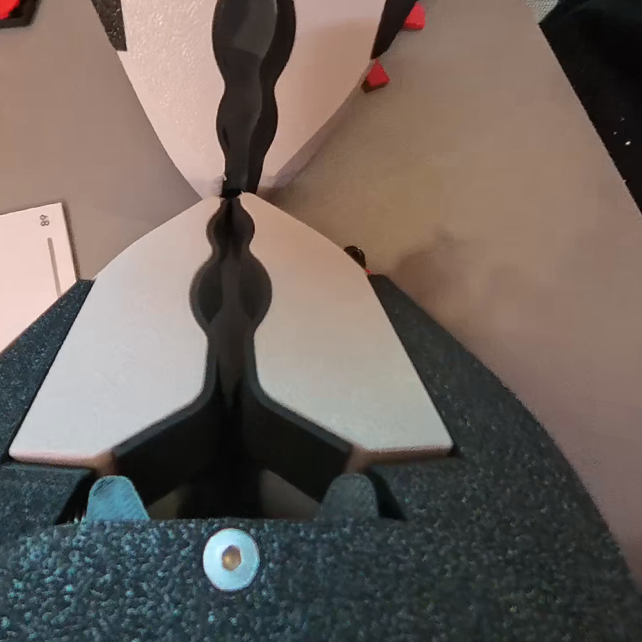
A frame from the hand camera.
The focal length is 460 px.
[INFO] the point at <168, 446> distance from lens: 2.7 in.
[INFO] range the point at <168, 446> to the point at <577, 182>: 7.0 in.
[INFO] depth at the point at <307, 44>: 4.1 in.
